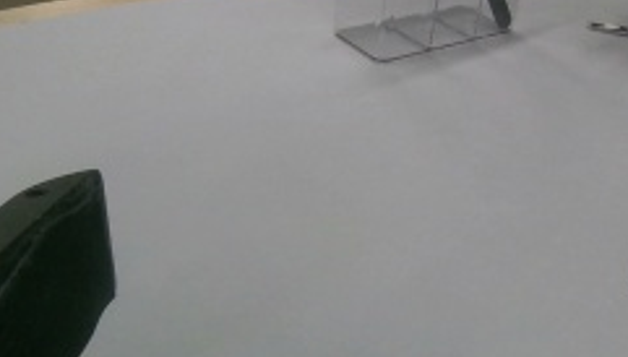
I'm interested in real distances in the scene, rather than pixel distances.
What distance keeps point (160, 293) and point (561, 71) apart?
0.29 meters

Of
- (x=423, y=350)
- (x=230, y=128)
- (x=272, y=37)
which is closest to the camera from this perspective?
(x=423, y=350)

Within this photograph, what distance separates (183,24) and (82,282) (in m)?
0.35

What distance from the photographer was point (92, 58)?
0.36 meters

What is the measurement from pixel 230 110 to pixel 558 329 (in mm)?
197

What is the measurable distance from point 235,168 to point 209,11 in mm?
204

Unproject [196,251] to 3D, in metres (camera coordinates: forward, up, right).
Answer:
(0.227, -0.029, -0.047)

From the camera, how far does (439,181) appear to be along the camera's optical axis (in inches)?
10.57

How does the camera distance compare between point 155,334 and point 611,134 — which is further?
point 611,134

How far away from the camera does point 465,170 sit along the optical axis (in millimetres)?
275

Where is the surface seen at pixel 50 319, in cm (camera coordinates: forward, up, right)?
(7.5, -1.9, -3.5)

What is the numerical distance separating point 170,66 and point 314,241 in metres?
0.18

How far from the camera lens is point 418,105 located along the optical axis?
0.33 meters

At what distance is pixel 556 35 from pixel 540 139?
155 millimetres

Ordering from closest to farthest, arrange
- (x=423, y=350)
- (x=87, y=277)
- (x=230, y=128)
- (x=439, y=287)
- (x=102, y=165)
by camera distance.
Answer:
(x=87, y=277), (x=423, y=350), (x=439, y=287), (x=102, y=165), (x=230, y=128)

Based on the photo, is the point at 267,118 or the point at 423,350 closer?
the point at 423,350

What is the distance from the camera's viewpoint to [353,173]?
0.27 m

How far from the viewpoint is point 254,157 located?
27.9 cm

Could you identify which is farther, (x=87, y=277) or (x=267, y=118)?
(x=267, y=118)

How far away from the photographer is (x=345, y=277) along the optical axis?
0.22 m

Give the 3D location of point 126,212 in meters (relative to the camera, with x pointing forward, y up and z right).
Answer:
(0.243, -0.014, -0.080)

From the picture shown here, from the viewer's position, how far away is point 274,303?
0.21 m

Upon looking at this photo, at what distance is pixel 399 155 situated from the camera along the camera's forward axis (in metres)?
0.28
